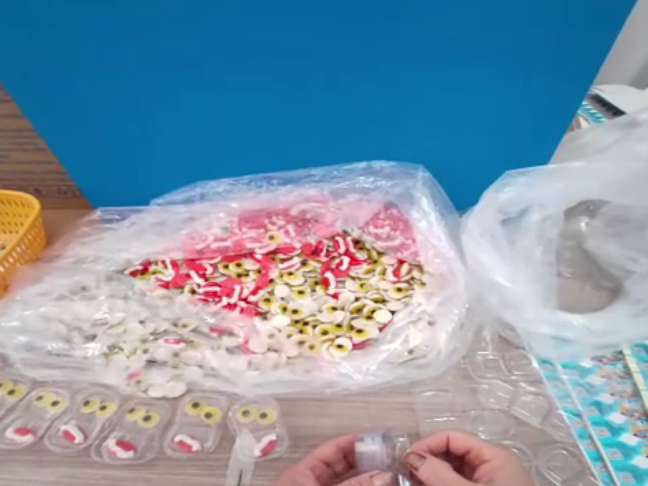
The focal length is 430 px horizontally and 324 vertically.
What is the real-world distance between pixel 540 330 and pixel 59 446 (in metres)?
0.517

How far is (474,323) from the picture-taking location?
47.7cm

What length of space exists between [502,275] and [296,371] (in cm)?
26.1

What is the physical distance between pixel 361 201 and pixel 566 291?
0.323 meters

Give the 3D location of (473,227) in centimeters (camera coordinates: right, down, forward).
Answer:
(15.5, -1.9, 44.6)

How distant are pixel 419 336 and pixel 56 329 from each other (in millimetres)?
411

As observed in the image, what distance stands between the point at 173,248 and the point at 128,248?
5.5cm

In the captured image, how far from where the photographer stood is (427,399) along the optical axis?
0.417 metres

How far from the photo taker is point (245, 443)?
38.1 cm

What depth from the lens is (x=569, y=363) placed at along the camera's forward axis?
0.449 meters

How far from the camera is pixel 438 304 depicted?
0.471 m

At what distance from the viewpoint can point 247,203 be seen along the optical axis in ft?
1.712

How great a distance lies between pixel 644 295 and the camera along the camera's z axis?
1.652 ft

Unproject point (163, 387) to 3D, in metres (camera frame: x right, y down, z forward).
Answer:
(-0.170, 0.203, 0.433)

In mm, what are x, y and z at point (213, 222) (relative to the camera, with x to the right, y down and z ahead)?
(-140, -31, 569)

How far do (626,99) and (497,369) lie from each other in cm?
95.9

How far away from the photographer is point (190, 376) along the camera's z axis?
0.446 m

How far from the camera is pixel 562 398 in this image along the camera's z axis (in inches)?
16.20
